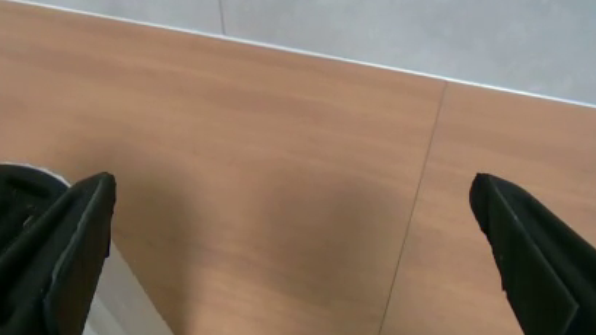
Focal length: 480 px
**is point x=502, y=53 nearer to camera compared to point x=222, y=305
Reply YES or NO.**
NO

**How far is point x=222, y=305 from point x=2, y=21 in cm?**
60.3

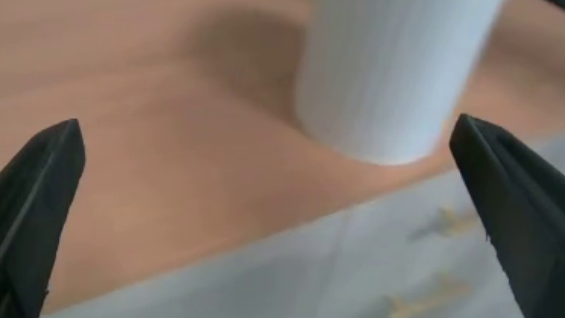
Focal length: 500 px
**is point x=216, y=102 nearer to camera compared to the holder at x=403, y=44
Reply YES or NO.**
NO

**How far is point x=378, y=11 from the holder at x=403, y=44 in cm?**
3.0

